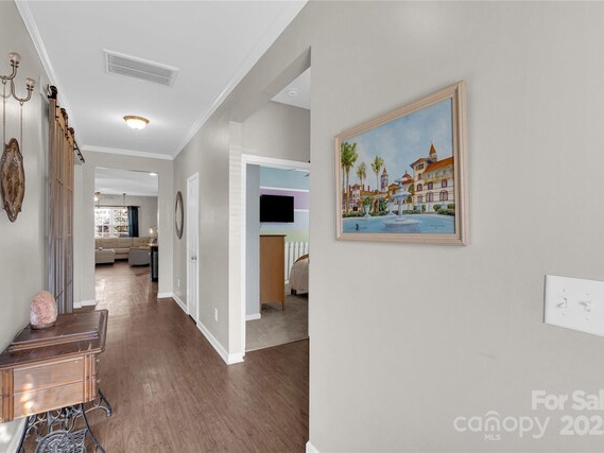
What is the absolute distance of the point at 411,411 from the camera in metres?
1.17

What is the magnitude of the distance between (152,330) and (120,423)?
1980mm

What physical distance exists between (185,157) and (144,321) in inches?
98.0

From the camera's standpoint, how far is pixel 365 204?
53.1 inches

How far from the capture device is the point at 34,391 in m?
1.54

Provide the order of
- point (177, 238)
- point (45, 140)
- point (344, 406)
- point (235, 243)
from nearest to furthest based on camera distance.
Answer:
point (344, 406) → point (45, 140) → point (235, 243) → point (177, 238)

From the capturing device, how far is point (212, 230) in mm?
3511

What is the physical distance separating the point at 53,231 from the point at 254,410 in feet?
6.48

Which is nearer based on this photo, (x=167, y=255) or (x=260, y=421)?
(x=260, y=421)

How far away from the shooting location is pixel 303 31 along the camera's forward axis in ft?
5.91

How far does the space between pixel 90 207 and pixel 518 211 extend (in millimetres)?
5966

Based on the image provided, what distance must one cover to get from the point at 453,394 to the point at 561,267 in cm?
54

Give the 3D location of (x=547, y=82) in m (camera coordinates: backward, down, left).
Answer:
(-0.78, -0.36, -0.61)

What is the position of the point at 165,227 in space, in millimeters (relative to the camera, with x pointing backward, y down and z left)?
(-5720, 19, 2523)

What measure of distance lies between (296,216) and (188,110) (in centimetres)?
341

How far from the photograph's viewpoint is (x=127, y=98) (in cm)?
318

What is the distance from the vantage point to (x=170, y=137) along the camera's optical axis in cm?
461

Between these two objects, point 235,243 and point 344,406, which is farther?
point 235,243

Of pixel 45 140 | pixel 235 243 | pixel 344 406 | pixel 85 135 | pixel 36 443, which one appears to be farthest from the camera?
pixel 85 135

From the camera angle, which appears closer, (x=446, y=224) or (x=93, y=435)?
(x=446, y=224)

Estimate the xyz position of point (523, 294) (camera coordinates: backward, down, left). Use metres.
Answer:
(-0.84, 0.18, -0.60)

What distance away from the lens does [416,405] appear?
115cm

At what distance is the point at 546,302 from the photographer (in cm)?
80
